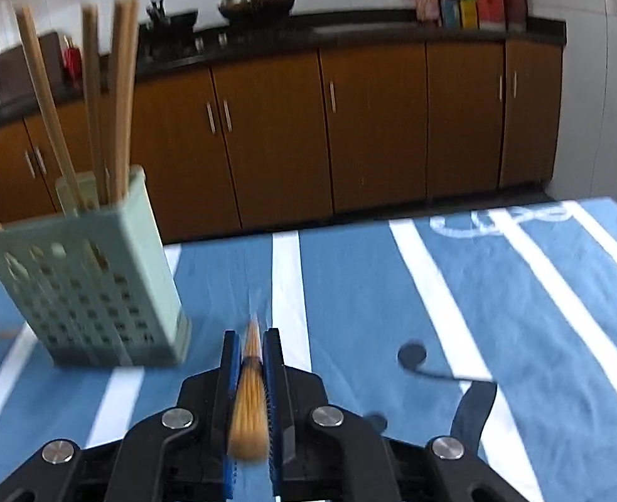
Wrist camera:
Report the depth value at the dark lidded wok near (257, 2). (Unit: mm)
about 1244 mm
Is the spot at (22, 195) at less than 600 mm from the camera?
no
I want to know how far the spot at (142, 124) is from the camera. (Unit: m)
about 1.250 m
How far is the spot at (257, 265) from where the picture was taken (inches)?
about 15.2 in
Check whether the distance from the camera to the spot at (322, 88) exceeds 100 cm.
yes
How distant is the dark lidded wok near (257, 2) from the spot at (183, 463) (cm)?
about 154.1 cm
